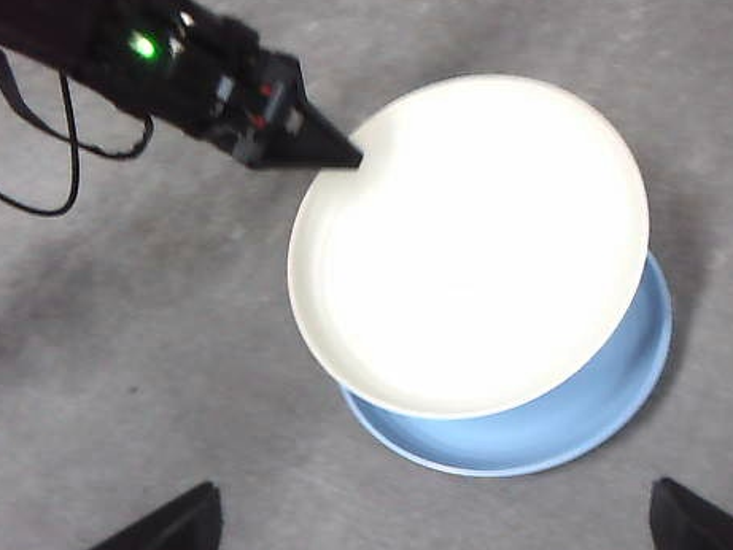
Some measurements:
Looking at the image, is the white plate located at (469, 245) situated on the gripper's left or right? Right
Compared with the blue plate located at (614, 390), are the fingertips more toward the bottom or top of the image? Bottom
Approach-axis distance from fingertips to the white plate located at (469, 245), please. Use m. 0.288 m
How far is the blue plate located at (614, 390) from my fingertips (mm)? 299 mm
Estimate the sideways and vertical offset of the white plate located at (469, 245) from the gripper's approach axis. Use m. 0.019 m right, 0.028 m down
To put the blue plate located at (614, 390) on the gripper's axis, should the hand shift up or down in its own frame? Down
